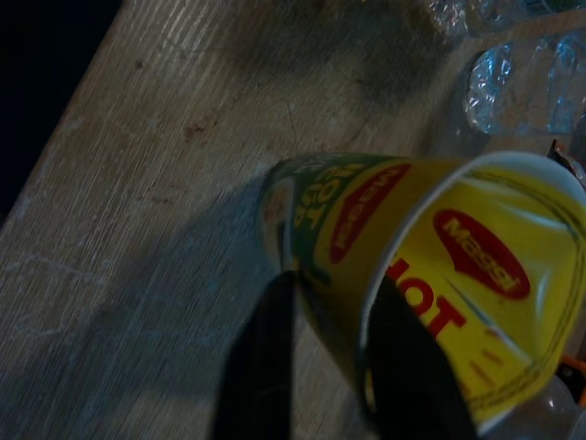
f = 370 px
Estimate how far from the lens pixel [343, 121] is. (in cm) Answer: 23
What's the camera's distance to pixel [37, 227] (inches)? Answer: 6
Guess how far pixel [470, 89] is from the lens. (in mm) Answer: 266
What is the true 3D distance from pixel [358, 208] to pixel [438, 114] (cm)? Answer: 21
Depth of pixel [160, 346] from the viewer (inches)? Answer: 8
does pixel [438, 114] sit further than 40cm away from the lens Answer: no
